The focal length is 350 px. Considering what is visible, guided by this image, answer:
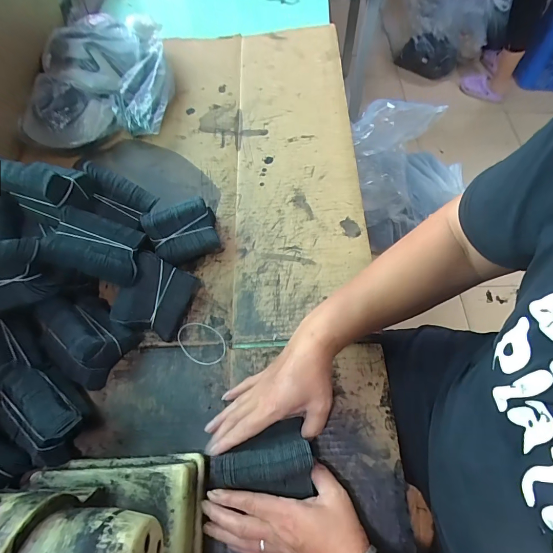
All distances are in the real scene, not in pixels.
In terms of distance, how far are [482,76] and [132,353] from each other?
2215 millimetres

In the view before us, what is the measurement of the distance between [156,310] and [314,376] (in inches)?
8.50

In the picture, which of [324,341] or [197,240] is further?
[197,240]

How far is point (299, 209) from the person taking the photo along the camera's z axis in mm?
548

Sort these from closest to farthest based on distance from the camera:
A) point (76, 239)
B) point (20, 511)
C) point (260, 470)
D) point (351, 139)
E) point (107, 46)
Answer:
point (20, 511) → point (260, 470) → point (76, 239) → point (351, 139) → point (107, 46)

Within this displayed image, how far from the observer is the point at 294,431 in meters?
0.382

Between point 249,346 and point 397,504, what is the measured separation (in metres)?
0.246

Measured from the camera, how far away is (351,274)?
1.583 feet

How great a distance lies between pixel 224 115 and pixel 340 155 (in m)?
0.240

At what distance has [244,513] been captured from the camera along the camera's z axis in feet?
1.077

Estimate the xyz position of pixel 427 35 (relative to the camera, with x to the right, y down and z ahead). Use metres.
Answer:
(0.768, -1.222, 1.834)

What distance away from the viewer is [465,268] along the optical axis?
0.355 metres

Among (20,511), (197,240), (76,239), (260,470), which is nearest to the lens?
(20,511)

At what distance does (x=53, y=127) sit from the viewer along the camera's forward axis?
60.7 cm

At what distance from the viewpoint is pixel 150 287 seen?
1.421 ft

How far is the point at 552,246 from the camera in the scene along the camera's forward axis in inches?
8.48

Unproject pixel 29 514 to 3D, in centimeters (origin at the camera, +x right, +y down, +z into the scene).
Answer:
(-15.4, 15.0, 21.8)

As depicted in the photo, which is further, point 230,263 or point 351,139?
point 351,139

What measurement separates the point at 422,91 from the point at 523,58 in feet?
1.503

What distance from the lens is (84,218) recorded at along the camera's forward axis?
0.423 m

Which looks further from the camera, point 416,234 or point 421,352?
point 421,352

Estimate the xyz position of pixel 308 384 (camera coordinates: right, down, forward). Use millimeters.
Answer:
(33, 109, 346)

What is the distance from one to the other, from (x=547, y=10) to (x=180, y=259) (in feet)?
6.808
